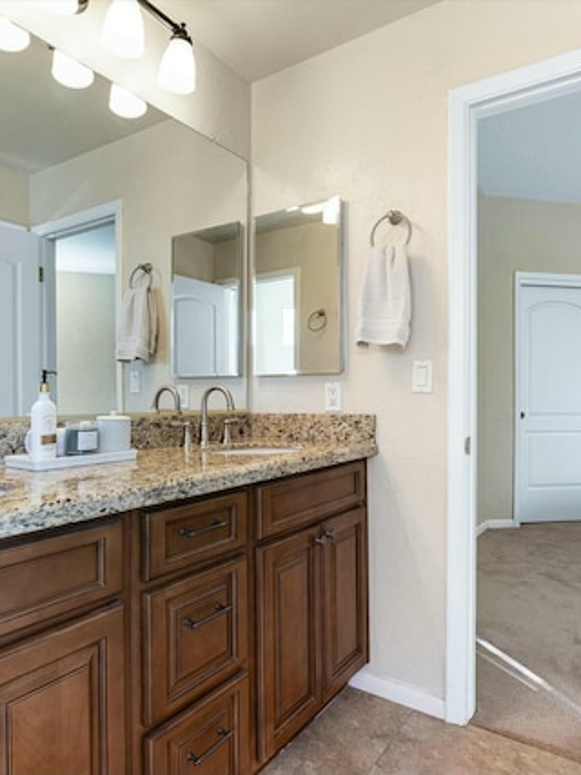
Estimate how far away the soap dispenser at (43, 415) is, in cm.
142.5
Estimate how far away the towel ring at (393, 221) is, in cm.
191.7
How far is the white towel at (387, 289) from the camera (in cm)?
189.6
